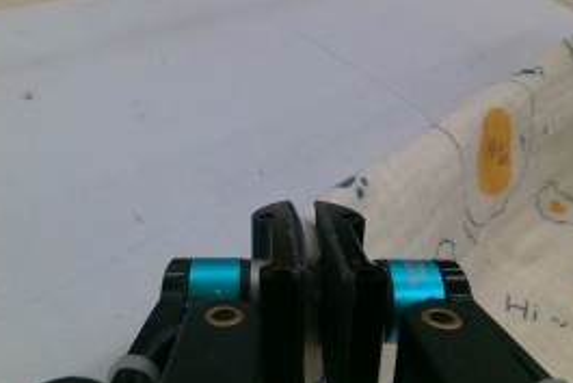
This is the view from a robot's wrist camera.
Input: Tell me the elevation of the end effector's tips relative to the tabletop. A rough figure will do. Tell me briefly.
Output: The drop is 68 mm.
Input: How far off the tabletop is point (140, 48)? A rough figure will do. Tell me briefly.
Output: Its height is 0 mm.
